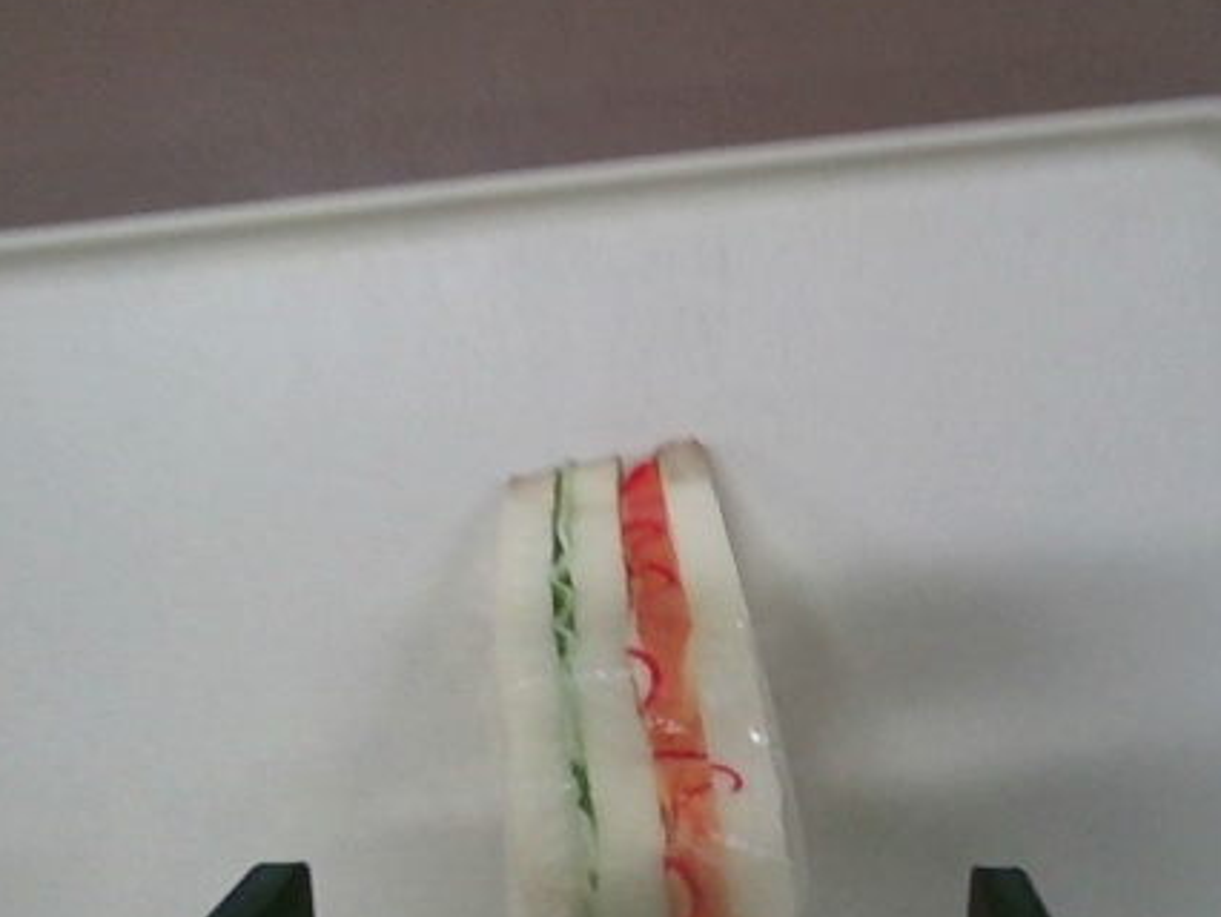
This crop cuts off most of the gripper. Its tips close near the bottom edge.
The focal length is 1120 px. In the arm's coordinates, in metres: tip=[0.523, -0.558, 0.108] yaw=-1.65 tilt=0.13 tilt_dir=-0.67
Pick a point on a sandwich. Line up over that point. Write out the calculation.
Sandwich: at (652, 815)
Spot straight below the gripper: (650, 804)
Gap right in the image ≈ 0.000 m
Gap up in the image ≈ -0.002 m
Image right, in the arm's axes = (cos(yaw), sin(yaw)) = (cos(-1.65), sin(-1.65)) = (-0.079, -0.997)
Image up, in the arm's axes = (-sin(yaw), cos(yaw)) = (0.997, -0.079)
Move = gap right * image right + gap up * image up = 0.000 * (-0.079, -0.997) + (-0.002) * (0.997, -0.079) = (-0.002, 0.000) m
New position = tip + move = (0.523, -0.558) + (-0.002, 0.000) = (0.521, -0.558) m
Distance to move = sqrt((-0.002)^2 + 0.000^2) = 0.002 m
Lined up to begin with (within 0.02 m)? 0.002 < 0.02, so yes
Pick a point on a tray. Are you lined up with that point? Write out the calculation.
Tray: at (150, 482)
Spot straight below the gripper: (650, 804)
Gap right in the image ≈ -0.114 m
Gap up in the image ≈ 0.058 m
Image right, in the arm's axes = (cos(yaw), sin(yaw)) = (cos(-1.65), sin(-1.65)) = (-0.079, -0.997)
Image up, in the arm's axes = (-sin(yaw), cos(yaw)) = (0.997, -0.079)
Move = gap right * image right + gap up * image up = -0.114 * (-0.079, -0.997) + 0.058 * (0.997, -0.079) = (0.067, 0.109) m
New position = tip + move = (0.523, -0.558) + (0.067, 0.109) = (0.590, -0.449) m
Distance to move = sqrt(0.067^2 + 0.109^2) = 0.128 m
Lined up (within 0.02 m)? 0.128 >= 0.02, so no
